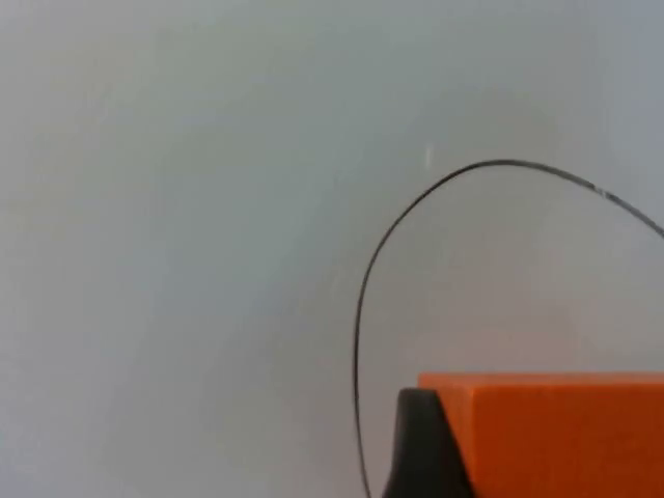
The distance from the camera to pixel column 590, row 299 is 15.4 cm.
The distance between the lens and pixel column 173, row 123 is 16.3 cm.
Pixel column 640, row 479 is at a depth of 8.8 cm.
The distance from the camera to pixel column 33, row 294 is 16.2 cm.
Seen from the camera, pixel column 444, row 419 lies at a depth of 10.2 cm.
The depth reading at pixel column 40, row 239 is 16.3 cm.
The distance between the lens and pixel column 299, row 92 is 16.3 cm.
